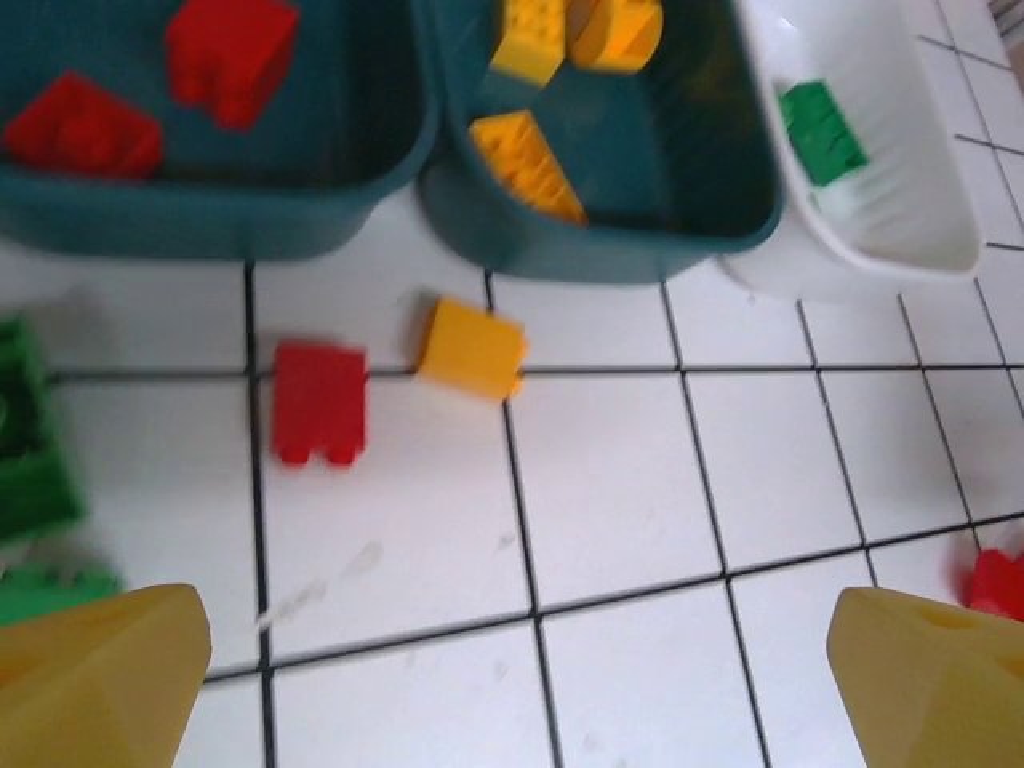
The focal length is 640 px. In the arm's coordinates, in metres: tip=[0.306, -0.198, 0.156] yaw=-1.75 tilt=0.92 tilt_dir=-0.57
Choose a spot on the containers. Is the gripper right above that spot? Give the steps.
Containers: pixel (194, 216)
Where the gripper would land: (327, 622)
Gap right in the image ≈ -0.061 m
Gap up in the image ≈ 0.112 m
Image right, in the arm's axes = (cos(yaw), sin(yaw)) = (cos(-1.75), sin(-1.75)) = (-0.178, -0.984)
Image up, in the arm's axes = (-sin(yaw), cos(yaw)) = (0.984, -0.178)
Move = gap right · image right + gap up · image up = -0.061 · (-0.178, -0.984) + 0.112 · (0.984, -0.178) = (0.121, 0.040) m
Goal = tip + move = (0.306, -0.198) + (0.121, 0.040) = (0.427, -0.158) m
Distance to move = √(0.121² + 0.040²) = 0.127 m
Lined up (within 0.02 m)? 0.127 ≥ 0.02, so no
